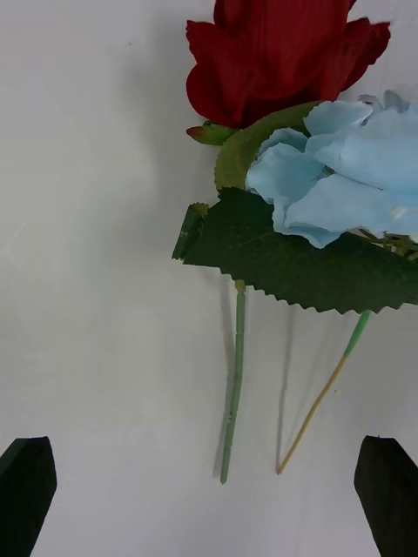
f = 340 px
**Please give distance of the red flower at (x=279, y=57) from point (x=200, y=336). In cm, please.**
16.0

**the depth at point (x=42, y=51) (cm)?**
16.1

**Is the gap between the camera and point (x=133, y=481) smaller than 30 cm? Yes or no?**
Yes

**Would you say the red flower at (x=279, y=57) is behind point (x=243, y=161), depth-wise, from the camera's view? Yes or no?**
No

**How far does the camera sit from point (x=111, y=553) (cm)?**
26.9

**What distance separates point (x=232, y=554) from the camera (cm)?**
30.2

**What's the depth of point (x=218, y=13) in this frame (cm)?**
14.4

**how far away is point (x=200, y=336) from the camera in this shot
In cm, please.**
22.6

